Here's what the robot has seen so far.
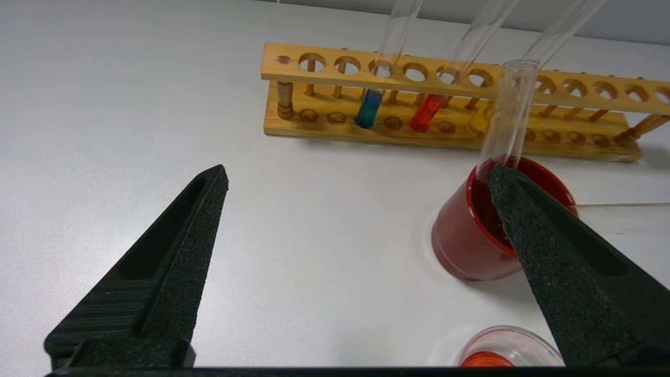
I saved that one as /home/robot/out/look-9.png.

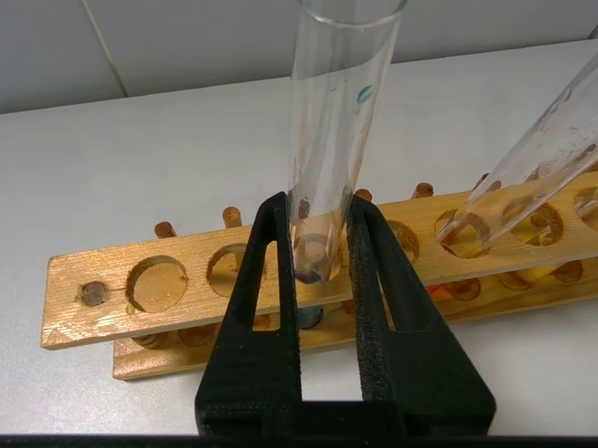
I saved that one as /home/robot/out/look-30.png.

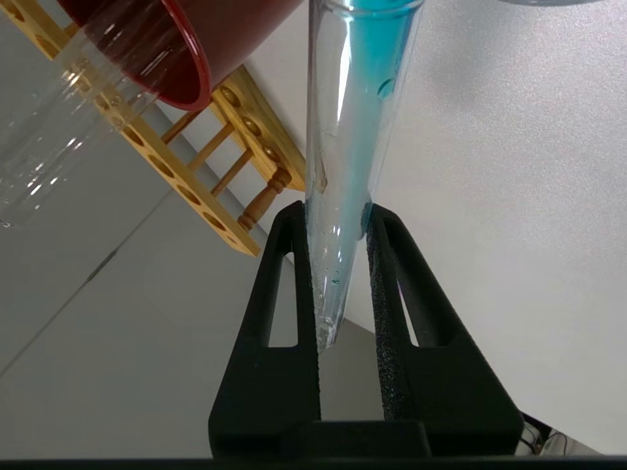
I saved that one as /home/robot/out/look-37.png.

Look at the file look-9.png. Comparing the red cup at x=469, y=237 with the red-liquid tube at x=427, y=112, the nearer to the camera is the red cup.
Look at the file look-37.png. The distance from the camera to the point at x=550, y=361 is 36.2 cm.
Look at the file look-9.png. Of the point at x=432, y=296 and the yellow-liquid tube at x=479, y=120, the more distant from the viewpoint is the yellow-liquid tube at x=479, y=120.
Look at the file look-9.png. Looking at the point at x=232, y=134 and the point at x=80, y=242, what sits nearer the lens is the point at x=80, y=242.
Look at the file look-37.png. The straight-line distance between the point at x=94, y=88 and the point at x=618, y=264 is 26.2 cm.
